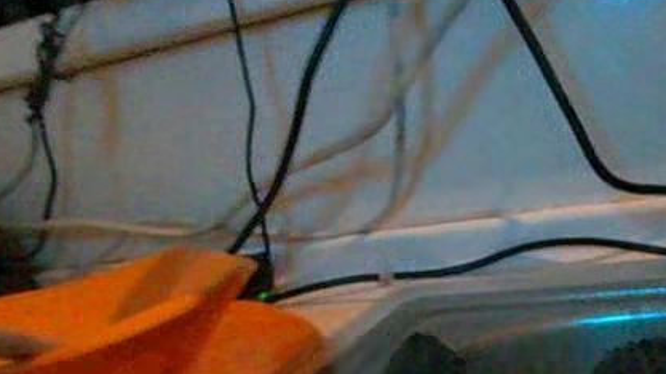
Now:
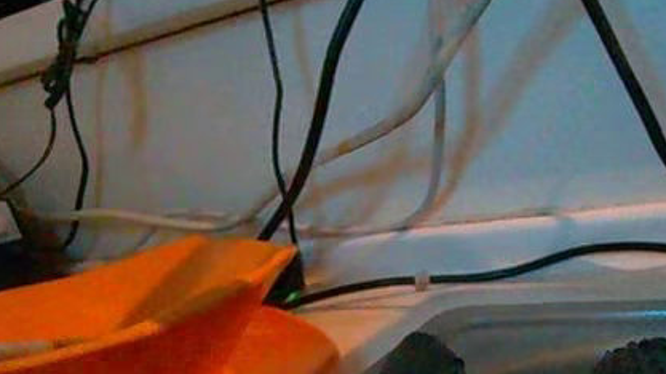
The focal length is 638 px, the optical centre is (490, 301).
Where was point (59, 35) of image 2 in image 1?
[38, 55]
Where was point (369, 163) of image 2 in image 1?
[335, 172]
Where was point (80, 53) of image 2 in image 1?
[56, 70]
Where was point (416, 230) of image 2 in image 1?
[378, 232]
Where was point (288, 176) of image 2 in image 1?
[261, 186]
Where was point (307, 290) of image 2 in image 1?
[278, 289]
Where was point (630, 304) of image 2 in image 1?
[568, 289]
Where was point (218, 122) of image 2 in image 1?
[190, 135]
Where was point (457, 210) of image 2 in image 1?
[416, 213]
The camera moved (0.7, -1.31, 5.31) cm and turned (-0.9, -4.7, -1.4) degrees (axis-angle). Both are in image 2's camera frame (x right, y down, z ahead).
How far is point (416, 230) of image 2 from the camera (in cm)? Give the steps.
In image 1: (378, 232)
Lens distortion: small
Corrected for the turn = (378, 232) rotated by (0.9, 4.7, 1.4) degrees = (433, 221)
Disparity in x = 433 - 416 = 17 px
Pixels from centre = 433 - 490 = -57 px
Depth = (focal length * move right - pixels from centre * move ahead) / disparity = (638 * 0.7 - (-57) * 5.31) / 17 = (446.6 - (-302.67)) / 17 = 749.27 / 17 = 44.1 cm
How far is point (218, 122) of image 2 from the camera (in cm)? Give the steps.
In image 1: (190, 135)
Lens distortion: small
Corrected for the turn = (190, 135) rotated by (0.9, 4.7, 1.4) degrees = (255, 124)
Disparity in x = 255 - 218 = 37 px
Pixels from centre = 255 - 490 = -235 px
Depth = (focal length * move right - pixels from centre * move ahead) / disparity = (638 * 0.7 - (-235) * 5.31) / 37 = (446.6 - (-1247.85)) / 37 = 1694.45 / 37 = 45.8 cm
